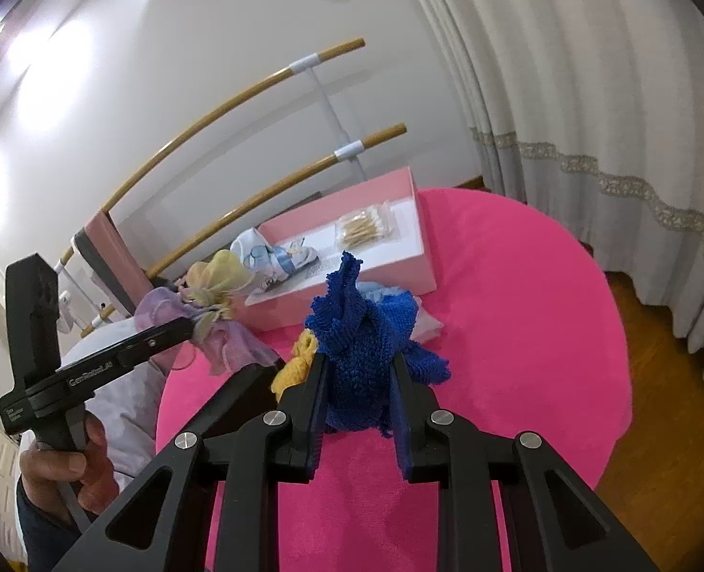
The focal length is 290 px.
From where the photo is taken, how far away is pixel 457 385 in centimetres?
20.9

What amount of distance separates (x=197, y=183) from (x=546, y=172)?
6.050 feet

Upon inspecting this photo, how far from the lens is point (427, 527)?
138 mm

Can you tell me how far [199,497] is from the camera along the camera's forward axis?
0.170 feet

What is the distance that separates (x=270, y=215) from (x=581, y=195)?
5.348ft

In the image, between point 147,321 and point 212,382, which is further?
point 212,382

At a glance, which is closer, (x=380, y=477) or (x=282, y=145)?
(x=380, y=477)

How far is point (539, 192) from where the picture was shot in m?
1.159

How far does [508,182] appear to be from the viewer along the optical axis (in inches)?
52.92

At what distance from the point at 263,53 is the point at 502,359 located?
168.1 centimetres

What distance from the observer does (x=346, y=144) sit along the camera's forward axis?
129.6 centimetres

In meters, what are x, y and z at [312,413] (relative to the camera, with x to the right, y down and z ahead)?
(-0.012, 0.038, 0.081)

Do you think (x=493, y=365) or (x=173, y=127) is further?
(x=173, y=127)

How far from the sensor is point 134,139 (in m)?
1.195

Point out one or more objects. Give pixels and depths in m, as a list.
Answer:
- pink box (410, 262): 0.273 m
- cotton swab packet (367, 225): 0.412 m
- counter (526, 325): 0.216 m

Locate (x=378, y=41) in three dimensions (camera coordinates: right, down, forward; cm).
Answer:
(13.9, -134.2, 119.7)

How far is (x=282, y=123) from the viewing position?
1.402 m

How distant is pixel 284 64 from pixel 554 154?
4.545 ft
